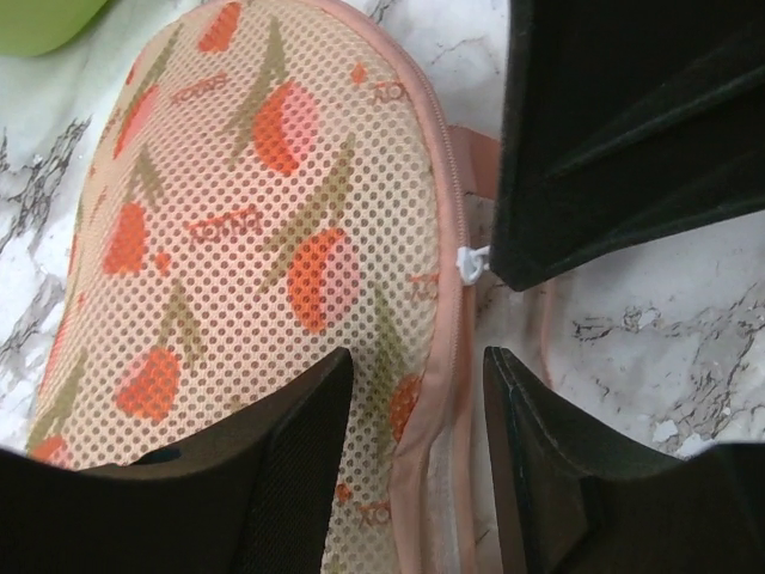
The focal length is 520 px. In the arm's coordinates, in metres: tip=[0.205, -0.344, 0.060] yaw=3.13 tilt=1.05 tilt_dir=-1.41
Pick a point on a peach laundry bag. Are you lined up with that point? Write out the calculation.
Peach laundry bag: pixel (270, 244)
Going straight down, the gripper lands at: (416, 358)
Offset right in the picture ≈ -0.038 m
Offset up in the picture ≈ 0.033 m
Picture right, in the arm's axes = (cos(yaw), sin(yaw)) = (cos(3.13), sin(3.13)) = (-1.000, 0.012)
Picture up, in the arm's axes = (-sin(yaw), cos(yaw)) = (-0.012, -1.000)
Move = offset right × picture right + offset up × picture up = -0.038 × (-1.000, 0.012) + 0.033 × (-0.012, -1.000) = (0.038, -0.033) m
Goal = tip + move = (0.205, -0.344) + (0.038, -0.033) = (0.243, -0.377) m
Distance to move = √(0.038² + (-0.033)²) = 0.050 m
Lined up (within 0.02 m)? 0.050 ≥ 0.02, so no
